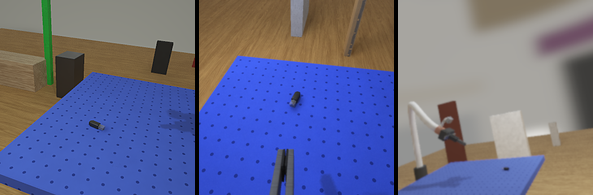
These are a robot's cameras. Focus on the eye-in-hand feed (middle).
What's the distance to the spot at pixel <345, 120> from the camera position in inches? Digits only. 14.4
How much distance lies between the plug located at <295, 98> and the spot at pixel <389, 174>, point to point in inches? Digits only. 9.2
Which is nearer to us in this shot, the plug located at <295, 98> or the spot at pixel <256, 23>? plug located at <295, 98>
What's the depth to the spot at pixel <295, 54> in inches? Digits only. 67.3
